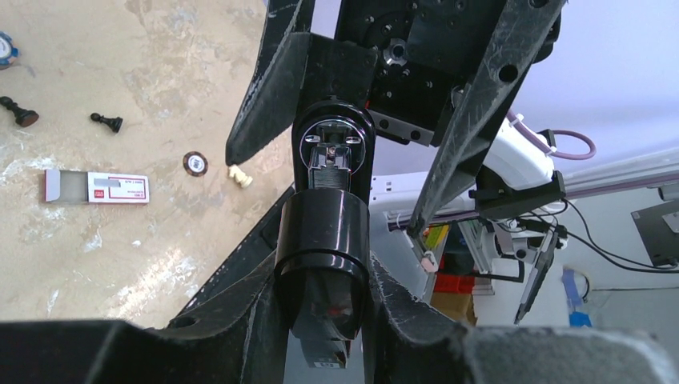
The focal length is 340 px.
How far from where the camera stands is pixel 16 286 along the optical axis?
34.4 cm

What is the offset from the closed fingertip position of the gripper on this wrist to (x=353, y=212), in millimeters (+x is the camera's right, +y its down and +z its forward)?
(11, -18, -24)

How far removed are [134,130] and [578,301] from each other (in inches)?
125.98

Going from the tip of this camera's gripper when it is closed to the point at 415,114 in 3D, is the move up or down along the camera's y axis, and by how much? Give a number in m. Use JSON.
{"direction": "up", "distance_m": 0.071}

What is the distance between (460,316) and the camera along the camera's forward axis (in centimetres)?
258.3

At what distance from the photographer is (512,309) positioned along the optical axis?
2.712 metres

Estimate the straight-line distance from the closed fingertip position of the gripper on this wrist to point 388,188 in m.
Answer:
0.426

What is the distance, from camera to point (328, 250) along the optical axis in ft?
0.354

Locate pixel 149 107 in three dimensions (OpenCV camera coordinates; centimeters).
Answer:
(-28.0, -12.5, 48.9)

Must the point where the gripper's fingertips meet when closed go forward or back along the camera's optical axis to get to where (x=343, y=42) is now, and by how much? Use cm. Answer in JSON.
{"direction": "forward", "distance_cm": 4.0}

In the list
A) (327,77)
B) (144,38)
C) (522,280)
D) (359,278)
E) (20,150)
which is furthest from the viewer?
(522,280)

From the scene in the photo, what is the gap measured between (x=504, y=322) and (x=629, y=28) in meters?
2.567

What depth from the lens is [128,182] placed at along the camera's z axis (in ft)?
1.420

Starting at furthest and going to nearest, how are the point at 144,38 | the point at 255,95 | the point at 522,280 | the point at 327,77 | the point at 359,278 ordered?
the point at 522,280 > the point at 144,38 > the point at 327,77 > the point at 255,95 > the point at 359,278

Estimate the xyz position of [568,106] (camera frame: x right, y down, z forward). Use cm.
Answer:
(43.8, -17.3, 66.7)

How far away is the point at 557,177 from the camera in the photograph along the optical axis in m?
0.439

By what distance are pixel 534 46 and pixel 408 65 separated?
64 mm

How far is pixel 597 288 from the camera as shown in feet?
9.295

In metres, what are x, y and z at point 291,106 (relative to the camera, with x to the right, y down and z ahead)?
(-0.029, -0.048, 0.187)

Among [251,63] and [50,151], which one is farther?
[251,63]

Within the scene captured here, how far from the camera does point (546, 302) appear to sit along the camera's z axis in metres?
2.672

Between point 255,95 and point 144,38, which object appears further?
point 144,38

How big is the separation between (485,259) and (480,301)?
5.416 feet

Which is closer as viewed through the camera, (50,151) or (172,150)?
(50,151)

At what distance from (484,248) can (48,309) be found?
142.4 centimetres

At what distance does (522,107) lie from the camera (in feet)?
2.300

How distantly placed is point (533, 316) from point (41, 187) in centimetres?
302.5
